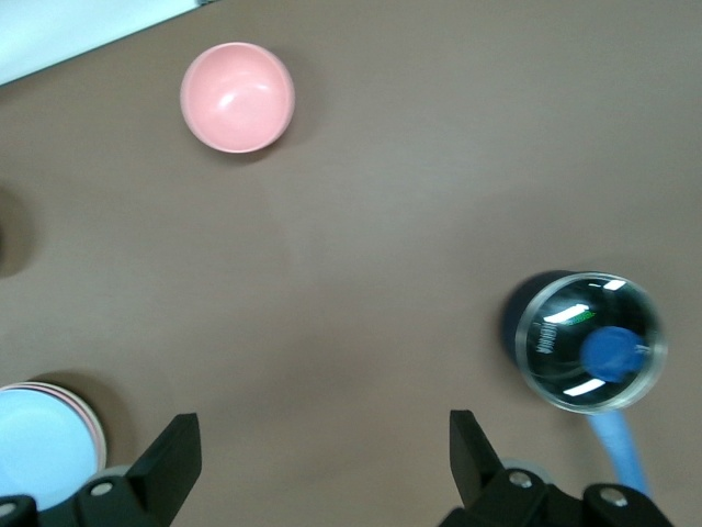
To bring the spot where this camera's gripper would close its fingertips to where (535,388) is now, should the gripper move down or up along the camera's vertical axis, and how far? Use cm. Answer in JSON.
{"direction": "down", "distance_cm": 8.9}

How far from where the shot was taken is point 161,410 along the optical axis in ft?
2.020

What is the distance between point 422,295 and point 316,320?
0.153 metres

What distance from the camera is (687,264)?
1.919 ft

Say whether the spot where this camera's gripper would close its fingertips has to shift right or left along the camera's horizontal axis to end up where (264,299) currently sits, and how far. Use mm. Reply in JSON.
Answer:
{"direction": "left", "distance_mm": 115}

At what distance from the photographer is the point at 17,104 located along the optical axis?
1.920 feet

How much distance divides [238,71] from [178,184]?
6.84 inches

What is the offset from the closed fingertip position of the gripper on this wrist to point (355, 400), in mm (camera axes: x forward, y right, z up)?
(445, 14, -134)

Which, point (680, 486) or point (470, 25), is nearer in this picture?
point (470, 25)

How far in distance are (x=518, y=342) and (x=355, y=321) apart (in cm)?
21.5

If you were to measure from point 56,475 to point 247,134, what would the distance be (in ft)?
1.748

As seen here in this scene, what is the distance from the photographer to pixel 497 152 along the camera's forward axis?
0.578 m

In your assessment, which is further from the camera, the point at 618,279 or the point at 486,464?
the point at 618,279

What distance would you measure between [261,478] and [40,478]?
29.7 cm

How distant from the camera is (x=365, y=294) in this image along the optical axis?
0.595 m

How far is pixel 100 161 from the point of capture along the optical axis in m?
0.589

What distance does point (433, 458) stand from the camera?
614mm

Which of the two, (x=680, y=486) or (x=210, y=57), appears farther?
(x=680, y=486)

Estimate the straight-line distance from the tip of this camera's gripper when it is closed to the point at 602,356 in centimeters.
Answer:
43.9

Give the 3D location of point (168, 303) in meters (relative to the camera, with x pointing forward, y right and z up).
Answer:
(0.604, -0.265, -0.055)

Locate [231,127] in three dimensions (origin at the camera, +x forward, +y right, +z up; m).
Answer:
(0.571, -0.164, 0.185)

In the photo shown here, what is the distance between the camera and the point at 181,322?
60.5 centimetres

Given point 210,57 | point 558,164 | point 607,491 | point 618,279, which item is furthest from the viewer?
point 558,164

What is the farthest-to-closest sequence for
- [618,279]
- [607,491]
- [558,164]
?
[558,164], [618,279], [607,491]

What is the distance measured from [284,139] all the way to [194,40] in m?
0.182

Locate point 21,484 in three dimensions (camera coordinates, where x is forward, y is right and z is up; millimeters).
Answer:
(574, -453, -299)

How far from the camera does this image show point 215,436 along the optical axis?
2.025 ft
